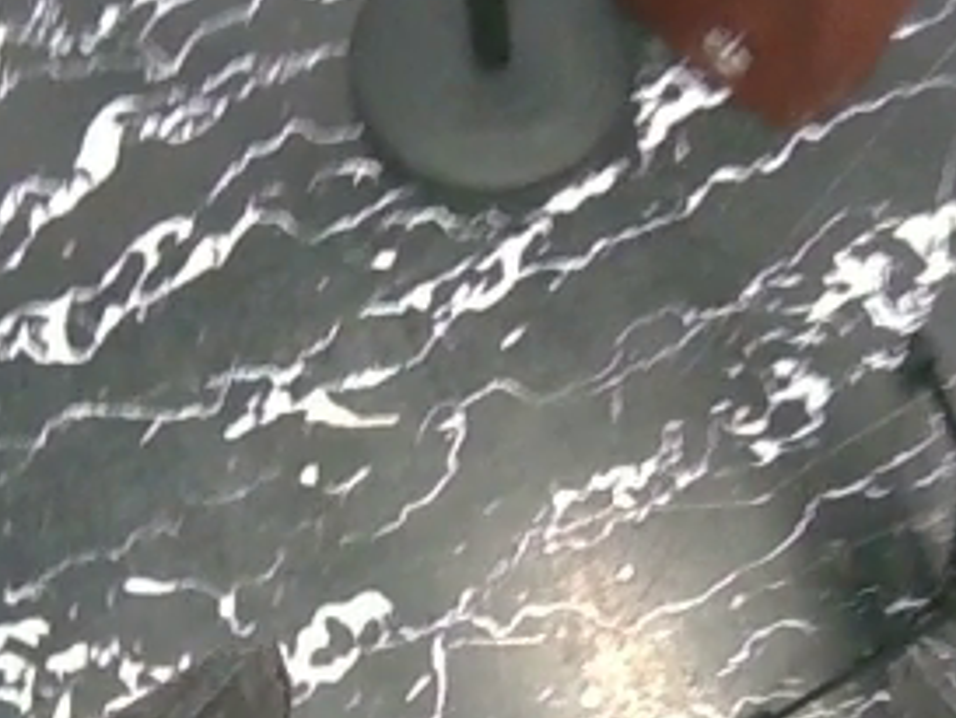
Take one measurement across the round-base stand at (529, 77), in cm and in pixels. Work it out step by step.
Actual size ≈ 11.4 cm
Edge pixels: (351, 77), (632, 77)
Size in pixels = 632 - 351 = 281 px
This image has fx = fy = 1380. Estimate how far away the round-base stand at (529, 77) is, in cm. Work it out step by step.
Depth = focal length · actual size / size in pixels = 1380 · 11.4 / 281 = 56.0 cm
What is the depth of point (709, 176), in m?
0.56
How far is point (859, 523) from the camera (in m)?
0.54
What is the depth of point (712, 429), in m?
0.54
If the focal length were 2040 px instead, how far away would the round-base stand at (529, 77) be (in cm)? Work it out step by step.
Depth = focal length · actual size / size in pixels = 2040 · 11.4 / 281 = 82.8 cm
